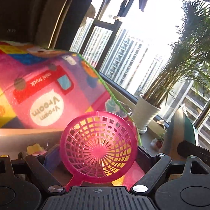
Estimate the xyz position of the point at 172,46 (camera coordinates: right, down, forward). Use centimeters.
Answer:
(89.9, -77.4, 163.1)

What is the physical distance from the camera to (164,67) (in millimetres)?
1633

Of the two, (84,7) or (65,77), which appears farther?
(84,7)

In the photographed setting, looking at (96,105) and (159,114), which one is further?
(159,114)

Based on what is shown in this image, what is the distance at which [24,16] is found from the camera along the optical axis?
0.601m

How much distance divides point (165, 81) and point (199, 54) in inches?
22.56

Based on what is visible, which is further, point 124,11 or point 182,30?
point 124,11

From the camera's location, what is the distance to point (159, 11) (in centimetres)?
166.4

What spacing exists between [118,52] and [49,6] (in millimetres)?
2194

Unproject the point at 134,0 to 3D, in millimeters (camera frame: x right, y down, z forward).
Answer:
(563, -1932, 2089)

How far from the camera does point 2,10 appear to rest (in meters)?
0.509

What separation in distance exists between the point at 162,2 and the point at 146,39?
712mm

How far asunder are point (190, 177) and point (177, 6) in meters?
2.275

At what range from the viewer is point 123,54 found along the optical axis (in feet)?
8.188

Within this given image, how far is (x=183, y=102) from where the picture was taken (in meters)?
1.780

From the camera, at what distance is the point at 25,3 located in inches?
22.90

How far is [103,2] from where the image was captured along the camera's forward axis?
2530mm
